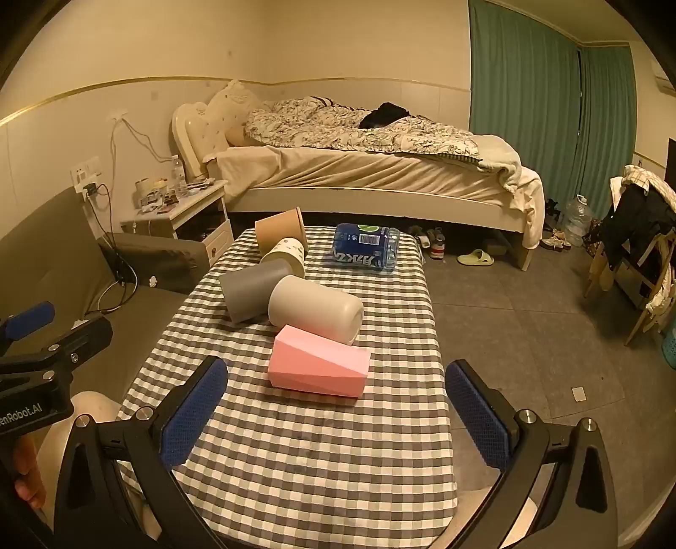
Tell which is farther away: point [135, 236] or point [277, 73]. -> Probably point [277, 73].
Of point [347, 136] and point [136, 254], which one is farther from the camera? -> Point [347, 136] is the more distant one.
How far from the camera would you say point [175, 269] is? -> Estimated at 720 mm.
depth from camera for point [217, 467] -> It's 192 mm away.
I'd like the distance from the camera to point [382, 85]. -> It's 2028 mm away.
